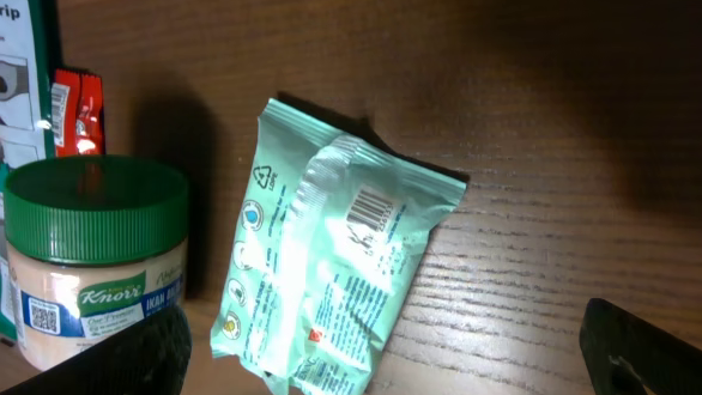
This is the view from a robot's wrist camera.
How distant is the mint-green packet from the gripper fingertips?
around 0.056 m

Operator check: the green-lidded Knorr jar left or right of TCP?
left

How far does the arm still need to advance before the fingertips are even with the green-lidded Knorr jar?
around 0.053 m

